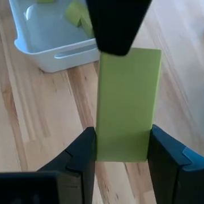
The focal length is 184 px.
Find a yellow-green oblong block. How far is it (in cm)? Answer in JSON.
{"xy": [127, 102], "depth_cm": 9.4}
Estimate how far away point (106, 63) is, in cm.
9.2
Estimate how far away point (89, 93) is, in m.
0.29
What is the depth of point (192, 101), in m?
0.30
